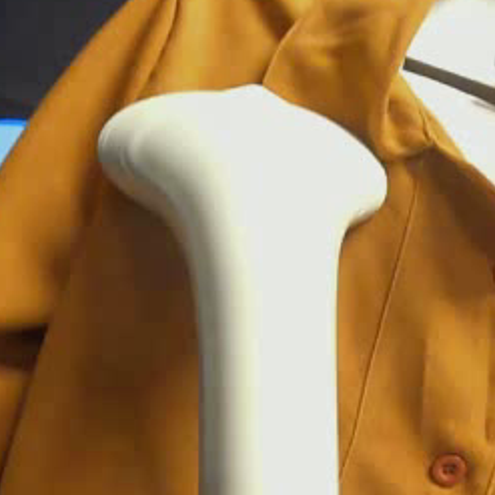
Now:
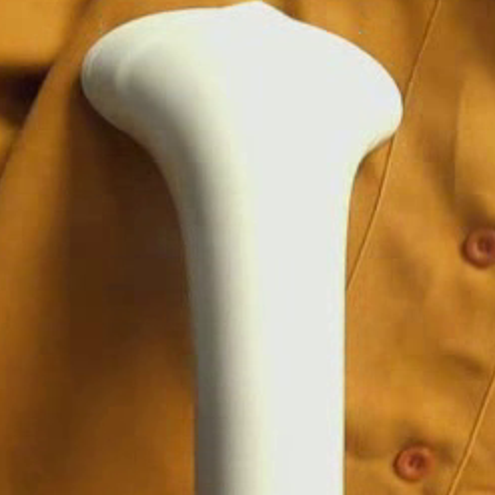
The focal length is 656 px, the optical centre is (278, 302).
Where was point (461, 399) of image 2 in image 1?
out of view
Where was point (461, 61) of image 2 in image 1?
[425, 294]
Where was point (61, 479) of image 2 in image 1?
out of view
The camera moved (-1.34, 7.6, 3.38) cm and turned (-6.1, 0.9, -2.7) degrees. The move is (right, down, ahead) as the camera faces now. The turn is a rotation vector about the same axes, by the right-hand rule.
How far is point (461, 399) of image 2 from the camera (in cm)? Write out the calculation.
Match in image 1: out of view, so can't triangulate
Depth ≈ 23.6 cm
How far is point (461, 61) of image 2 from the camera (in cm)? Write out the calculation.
Match in image 1: (425, 294)
Lens distortion: too large to triangulate
Depth ≈ 22.8 cm
